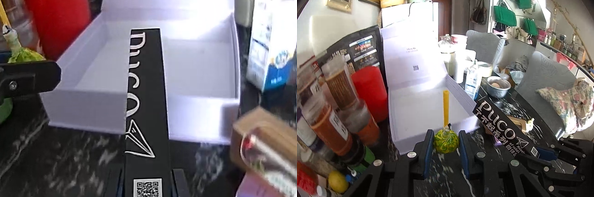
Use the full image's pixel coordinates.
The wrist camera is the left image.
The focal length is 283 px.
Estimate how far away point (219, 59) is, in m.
0.412
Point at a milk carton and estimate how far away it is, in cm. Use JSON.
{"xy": [271, 51], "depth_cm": 31.3}
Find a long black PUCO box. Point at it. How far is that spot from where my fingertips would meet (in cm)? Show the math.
Where the fingertips would meet: pixel (149, 180), depth ≈ 12.9 cm
Long black PUCO box: pixel (146, 102), depth ≈ 13.2 cm
Ahead = object depth - fingertip depth = 13.2 - 12.9 = 0.3 cm
Right of the fingertips ≈ -0.1 cm
Down from the fingertips ≈ -3.7 cm
Total distance = √(ahead² + right² + down²) = √(0.3² + (-0.1)² + (-3.7)²) = 3.7 cm
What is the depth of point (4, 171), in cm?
28.8
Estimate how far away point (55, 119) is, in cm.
33.3
